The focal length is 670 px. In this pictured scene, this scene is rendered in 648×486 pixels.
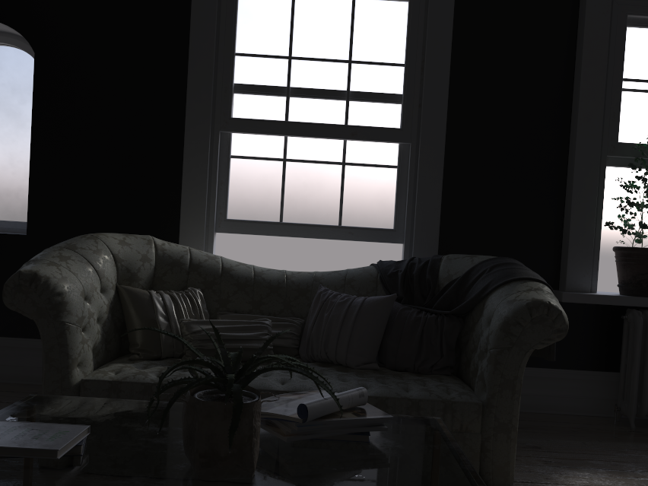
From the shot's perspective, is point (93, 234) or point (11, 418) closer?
point (11, 418)

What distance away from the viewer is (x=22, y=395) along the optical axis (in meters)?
4.57

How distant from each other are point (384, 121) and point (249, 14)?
122 centimetres

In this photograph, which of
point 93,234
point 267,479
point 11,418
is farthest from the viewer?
point 93,234

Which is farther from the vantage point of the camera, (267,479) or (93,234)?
(93,234)

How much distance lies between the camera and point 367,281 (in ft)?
14.0

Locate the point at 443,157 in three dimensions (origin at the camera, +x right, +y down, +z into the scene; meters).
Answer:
(0.84, -0.60, 4.79)

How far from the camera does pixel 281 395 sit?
217 centimetres

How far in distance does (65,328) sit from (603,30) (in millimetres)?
4057

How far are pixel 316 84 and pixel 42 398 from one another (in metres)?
3.17

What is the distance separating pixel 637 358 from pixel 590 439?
700 mm

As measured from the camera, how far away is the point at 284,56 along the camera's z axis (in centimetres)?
485

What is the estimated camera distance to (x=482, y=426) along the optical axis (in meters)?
3.29

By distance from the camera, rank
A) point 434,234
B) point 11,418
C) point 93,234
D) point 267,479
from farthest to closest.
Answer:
point 434,234 > point 93,234 > point 11,418 > point 267,479

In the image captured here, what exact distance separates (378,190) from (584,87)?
163cm

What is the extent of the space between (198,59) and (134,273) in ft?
5.51

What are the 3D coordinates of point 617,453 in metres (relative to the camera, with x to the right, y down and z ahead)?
(1.76, 1.26, 3.97)

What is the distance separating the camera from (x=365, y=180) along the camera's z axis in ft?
16.1

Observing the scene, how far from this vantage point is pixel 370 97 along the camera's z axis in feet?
15.9

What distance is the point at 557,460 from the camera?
149 inches

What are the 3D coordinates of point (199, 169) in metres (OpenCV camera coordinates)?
(-0.88, -0.52, 4.79)

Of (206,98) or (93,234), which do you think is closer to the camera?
(93,234)

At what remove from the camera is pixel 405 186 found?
488 cm
